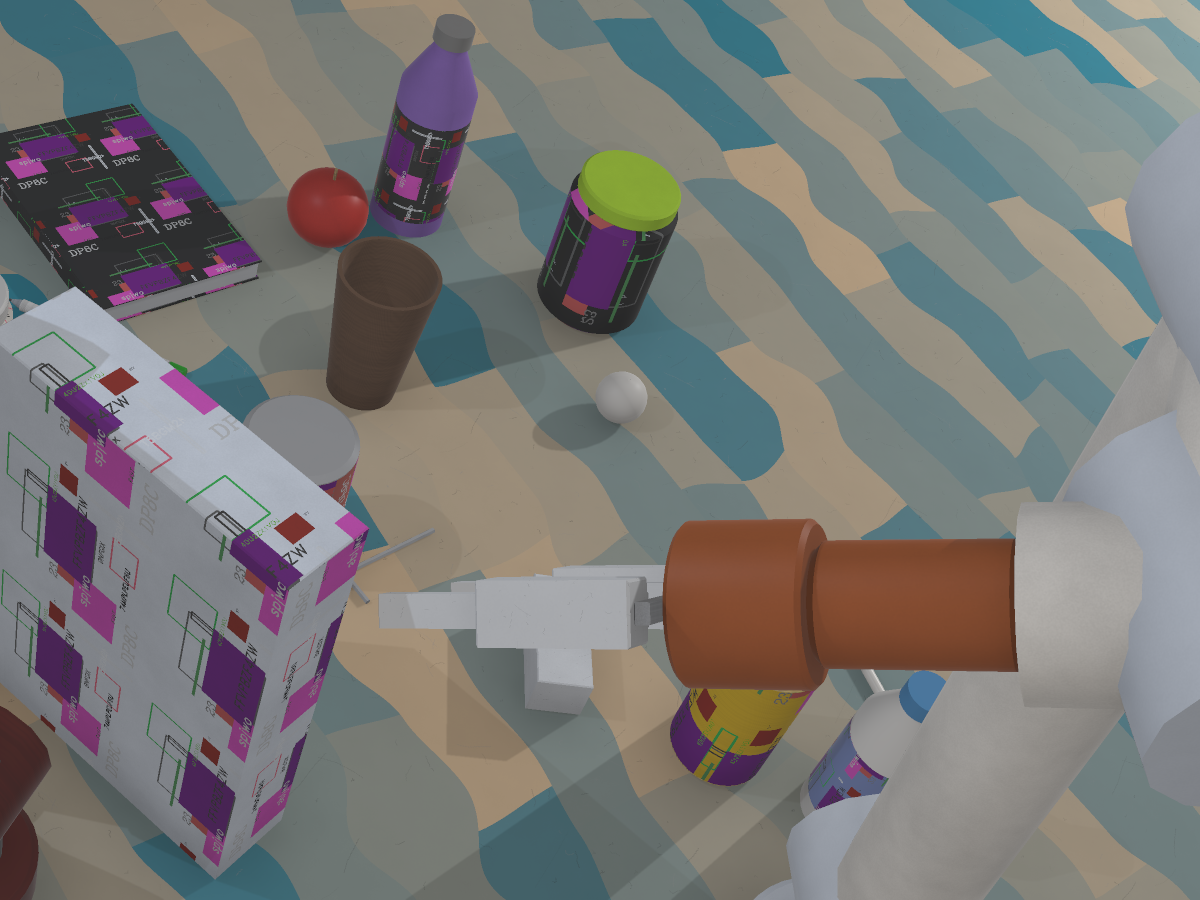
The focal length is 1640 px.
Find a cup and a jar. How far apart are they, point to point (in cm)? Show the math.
Cup: pixel (373, 328), depth ≈ 112.6 cm
Jar: pixel (609, 242), depth ≈ 124.7 cm
Offset in the image plane ≈ 17.8 cm
Depth offset = 124.7 - 112.6 = 12.1 cm
Total distance = √(offset in the image plane² + depth offset²) = √(17.8² + 12.1²) = 21.5 cm
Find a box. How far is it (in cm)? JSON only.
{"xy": [161, 579], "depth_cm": 79.7}
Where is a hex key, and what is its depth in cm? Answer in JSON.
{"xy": [385, 554], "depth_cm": 111.6}
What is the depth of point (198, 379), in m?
1.173
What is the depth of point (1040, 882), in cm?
109.8
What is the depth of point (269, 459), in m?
0.777
